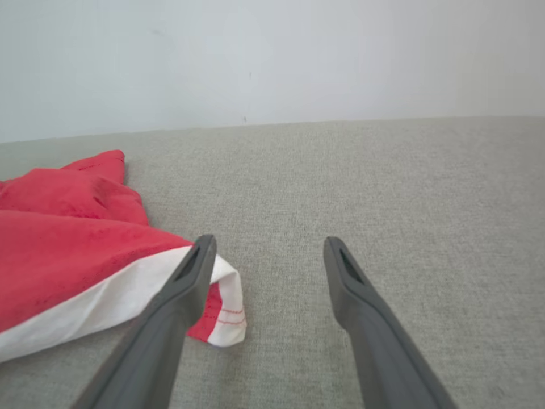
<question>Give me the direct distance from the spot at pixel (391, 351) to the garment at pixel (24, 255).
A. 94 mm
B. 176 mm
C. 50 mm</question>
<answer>B. 176 mm</answer>
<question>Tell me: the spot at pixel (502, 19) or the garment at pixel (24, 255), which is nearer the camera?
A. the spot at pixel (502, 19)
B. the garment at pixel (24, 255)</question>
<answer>B. the garment at pixel (24, 255)</answer>
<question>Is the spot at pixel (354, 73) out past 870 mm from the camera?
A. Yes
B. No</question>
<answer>B. No</answer>
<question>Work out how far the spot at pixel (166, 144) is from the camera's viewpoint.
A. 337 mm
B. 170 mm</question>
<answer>A. 337 mm</answer>
